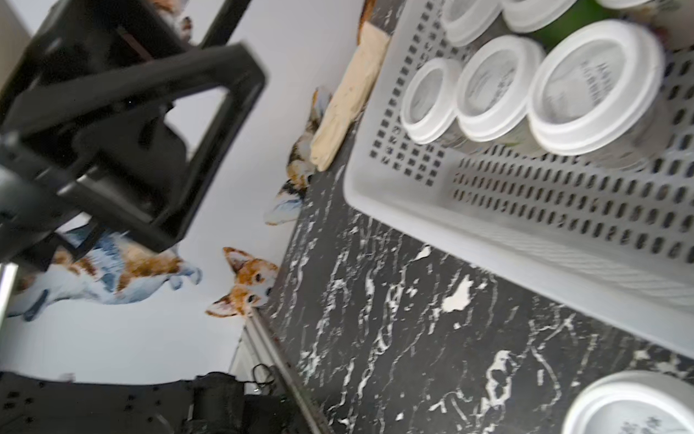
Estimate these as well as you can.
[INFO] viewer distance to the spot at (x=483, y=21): 33 centimetres
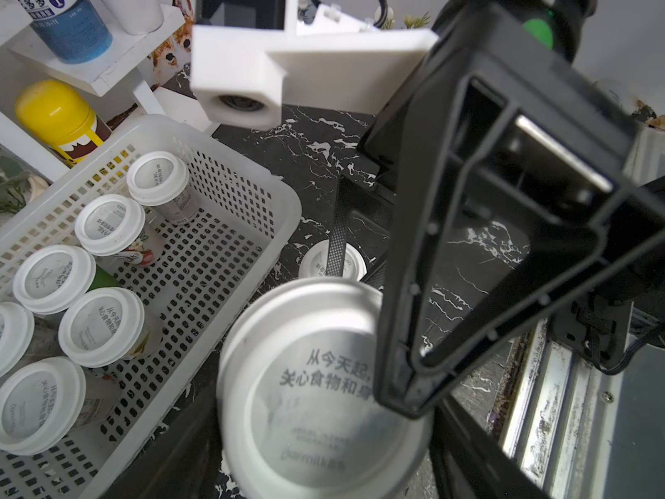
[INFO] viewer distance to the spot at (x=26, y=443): 22 centimetres
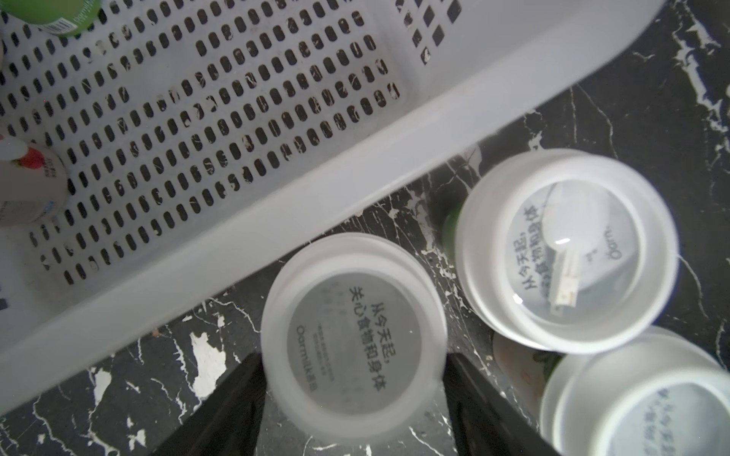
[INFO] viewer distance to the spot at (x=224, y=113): 16 centimetres
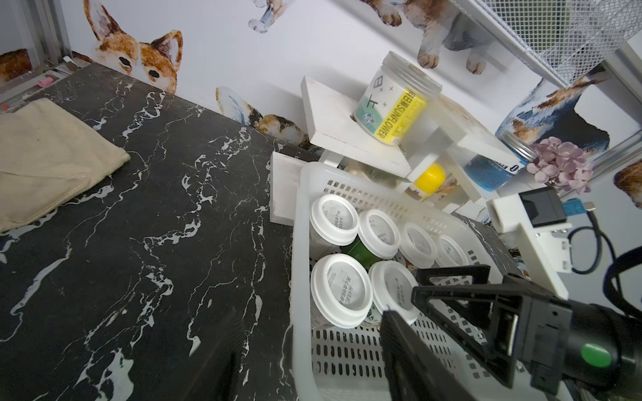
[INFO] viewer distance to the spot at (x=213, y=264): 27 centimetres
